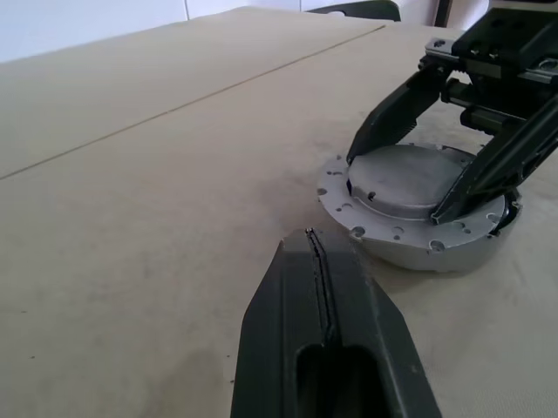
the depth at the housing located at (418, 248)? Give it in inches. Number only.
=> 5.8
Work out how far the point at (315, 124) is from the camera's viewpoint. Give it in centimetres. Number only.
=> 30.5
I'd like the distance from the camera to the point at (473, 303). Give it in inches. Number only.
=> 6.1
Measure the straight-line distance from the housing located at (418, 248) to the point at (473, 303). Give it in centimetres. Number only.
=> 3.9
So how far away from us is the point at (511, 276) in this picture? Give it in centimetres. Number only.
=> 16.7
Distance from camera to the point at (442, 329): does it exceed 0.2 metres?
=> Nope
